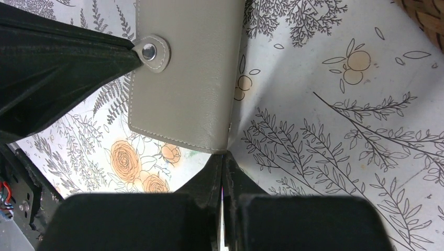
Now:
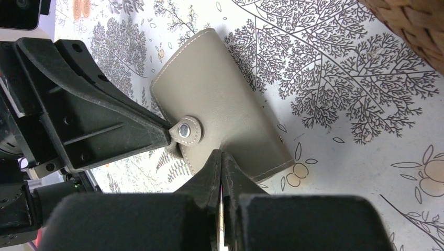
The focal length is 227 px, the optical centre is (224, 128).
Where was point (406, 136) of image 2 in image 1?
[334, 34]
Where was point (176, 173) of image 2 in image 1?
[117, 112]
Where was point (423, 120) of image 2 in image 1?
[348, 16]
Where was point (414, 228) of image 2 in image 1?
[338, 116]
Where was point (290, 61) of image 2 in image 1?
out of view
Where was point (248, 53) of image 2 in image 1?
out of view
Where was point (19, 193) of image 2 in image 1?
out of view
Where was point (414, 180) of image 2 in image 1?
[340, 73]
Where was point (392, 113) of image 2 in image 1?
[324, 13]
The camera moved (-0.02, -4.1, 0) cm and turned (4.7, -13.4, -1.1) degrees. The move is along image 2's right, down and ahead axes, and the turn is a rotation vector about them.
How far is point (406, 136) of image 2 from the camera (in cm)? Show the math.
Match in image 1: (334, 34)
Lens distortion: small
Without the rotation = (334, 34) rotated by (-4.7, 13.4, 1.1) degrees = (406, 45)
Parallax in y = 45 - 136 = -91 px
Pixels from centre = 45 - 128 = -83 px
Depth = (focal length * move down - pixels from centre * move ahead) / parallax = (227 * (-4.1) - (-83) * 0) / (-91) = (-930.7 - 0) / (-91) = -930.7 / (-91) = 10.2 cm
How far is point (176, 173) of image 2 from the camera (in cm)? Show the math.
Match in image 1: (117, 112)
Lens distortion: small
Without the rotation = (117, 112) rotated by (-4.7, 13.4, 1.1) degrees = (177, 130)
Parallax in y = 130 - 173 = -43 px
Pixels from centre = 130 - 128 = 2 px
Depth = (focal length * move down - pixels from centre * move ahead) / parallax = (227 * (-4.1) - 2 * 0) / (-43) = (-930.7 - 0) / (-43) = -930.7 / (-43) = 21.6 cm
